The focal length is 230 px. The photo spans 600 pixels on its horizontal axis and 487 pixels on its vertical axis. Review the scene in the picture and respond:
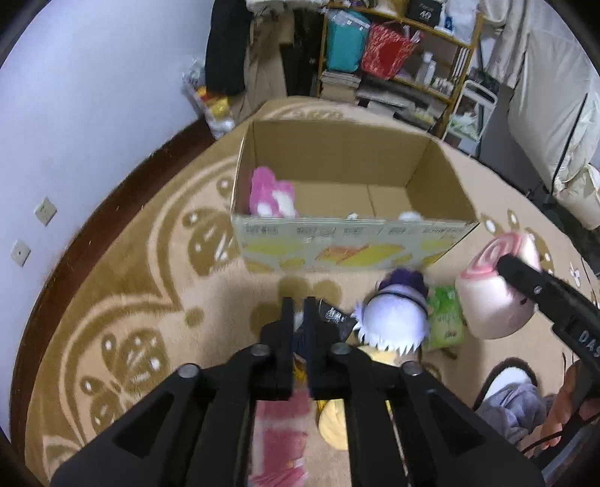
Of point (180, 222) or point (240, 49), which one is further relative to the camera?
point (240, 49)

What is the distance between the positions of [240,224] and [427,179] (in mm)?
260

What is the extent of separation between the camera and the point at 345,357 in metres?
0.08

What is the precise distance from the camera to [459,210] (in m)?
0.21

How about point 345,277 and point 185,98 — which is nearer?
point 345,277

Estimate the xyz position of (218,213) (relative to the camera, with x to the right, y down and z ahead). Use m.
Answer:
(-0.111, -0.043, 0.312)

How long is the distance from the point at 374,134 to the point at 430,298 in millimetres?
207

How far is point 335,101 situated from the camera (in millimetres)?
1009

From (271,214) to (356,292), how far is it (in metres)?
0.13

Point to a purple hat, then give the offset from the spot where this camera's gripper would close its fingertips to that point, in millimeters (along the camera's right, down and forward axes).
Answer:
[393, 318], offset (90, 35, 64)

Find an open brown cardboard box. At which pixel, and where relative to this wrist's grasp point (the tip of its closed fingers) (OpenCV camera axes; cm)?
[348, 157], offset (6.9, -15.1, 15.9)

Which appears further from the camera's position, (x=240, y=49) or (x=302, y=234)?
(x=240, y=49)

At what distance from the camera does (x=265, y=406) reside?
0.595 ft

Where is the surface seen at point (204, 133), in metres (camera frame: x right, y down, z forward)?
(-0.538, -0.651, 1.165)

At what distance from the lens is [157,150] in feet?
3.08

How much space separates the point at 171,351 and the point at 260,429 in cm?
12.0

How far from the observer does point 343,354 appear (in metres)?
0.08

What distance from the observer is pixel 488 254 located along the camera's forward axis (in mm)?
139

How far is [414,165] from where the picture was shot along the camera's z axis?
295 millimetres

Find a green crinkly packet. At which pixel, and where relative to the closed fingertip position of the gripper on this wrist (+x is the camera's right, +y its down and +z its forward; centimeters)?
(446, 318), offset (16.9, 5.0, 8.3)
